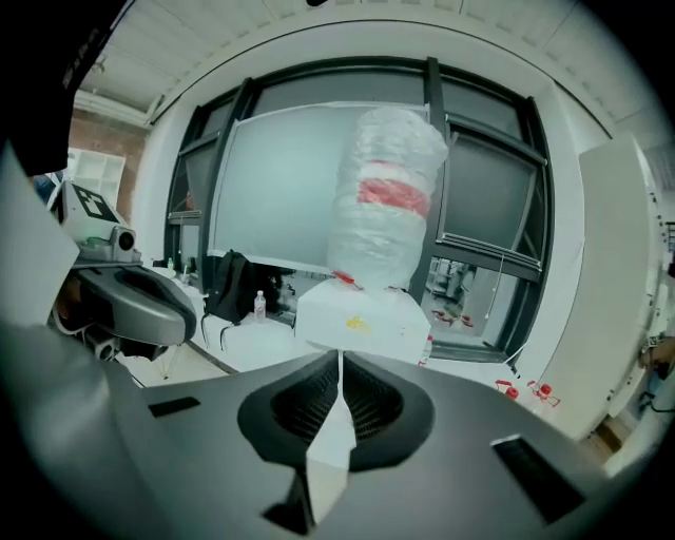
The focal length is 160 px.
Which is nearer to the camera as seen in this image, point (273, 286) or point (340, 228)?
point (340, 228)

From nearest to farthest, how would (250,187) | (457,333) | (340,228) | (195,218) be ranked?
1. (340,228)
2. (457,333)
3. (250,187)
4. (195,218)

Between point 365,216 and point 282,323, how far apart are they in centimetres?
110.0

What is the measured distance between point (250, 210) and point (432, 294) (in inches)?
62.09

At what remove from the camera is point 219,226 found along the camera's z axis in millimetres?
1310

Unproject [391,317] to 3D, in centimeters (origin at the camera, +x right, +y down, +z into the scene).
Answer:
(12.0, 11.2, 35.5)

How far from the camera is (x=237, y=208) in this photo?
1.229 meters

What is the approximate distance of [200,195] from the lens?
1.378 metres

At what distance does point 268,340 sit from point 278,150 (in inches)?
56.66

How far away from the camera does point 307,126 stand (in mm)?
1001

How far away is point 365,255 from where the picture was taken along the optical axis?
0.390m

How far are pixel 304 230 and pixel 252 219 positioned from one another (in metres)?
0.497

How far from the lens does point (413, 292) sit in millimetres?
888

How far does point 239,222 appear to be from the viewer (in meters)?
1.238

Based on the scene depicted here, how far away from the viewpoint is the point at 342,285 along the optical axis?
47.5cm

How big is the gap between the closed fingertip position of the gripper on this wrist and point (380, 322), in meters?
0.280

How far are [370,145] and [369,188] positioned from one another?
116mm

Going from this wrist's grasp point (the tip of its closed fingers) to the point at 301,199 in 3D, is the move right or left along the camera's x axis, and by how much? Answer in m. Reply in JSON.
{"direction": "left", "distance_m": 0.277}

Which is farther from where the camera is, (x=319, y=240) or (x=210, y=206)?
(x=210, y=206)

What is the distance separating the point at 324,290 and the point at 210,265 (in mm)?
1599

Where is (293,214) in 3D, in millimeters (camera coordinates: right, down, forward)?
(-342, -407, 1114)

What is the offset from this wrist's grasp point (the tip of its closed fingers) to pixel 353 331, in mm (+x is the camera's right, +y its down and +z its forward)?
(40, 98, 267)

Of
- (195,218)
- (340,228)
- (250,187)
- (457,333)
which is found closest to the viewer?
(340,228)

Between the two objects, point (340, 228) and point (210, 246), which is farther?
point (210, 246)

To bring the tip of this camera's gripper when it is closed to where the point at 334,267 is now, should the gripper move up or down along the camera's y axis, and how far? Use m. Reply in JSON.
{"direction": "up", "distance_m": 0.060}

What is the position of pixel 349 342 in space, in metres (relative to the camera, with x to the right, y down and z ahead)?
(0.023, 0.181, 0.379)

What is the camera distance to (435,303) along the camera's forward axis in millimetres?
1052
